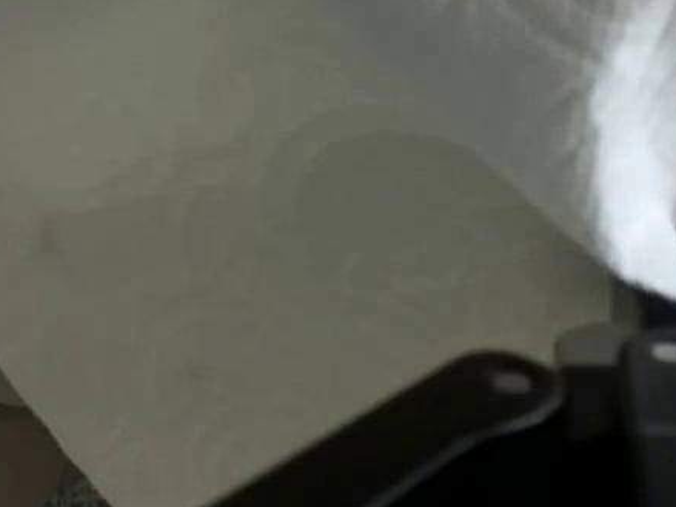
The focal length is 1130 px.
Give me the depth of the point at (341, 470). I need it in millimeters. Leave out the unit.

107

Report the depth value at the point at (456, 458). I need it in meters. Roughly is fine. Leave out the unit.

0.11

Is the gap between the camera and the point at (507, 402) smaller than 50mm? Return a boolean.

False

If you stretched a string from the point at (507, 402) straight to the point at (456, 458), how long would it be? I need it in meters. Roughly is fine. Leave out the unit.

0.01

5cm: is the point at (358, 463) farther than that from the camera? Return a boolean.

True

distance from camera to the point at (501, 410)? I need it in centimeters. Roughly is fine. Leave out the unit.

11

